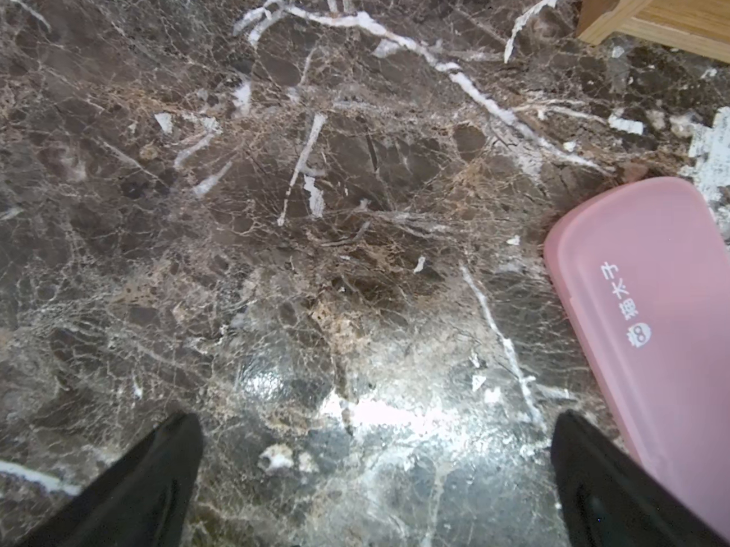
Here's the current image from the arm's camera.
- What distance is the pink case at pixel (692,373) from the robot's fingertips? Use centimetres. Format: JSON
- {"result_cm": 16.2}
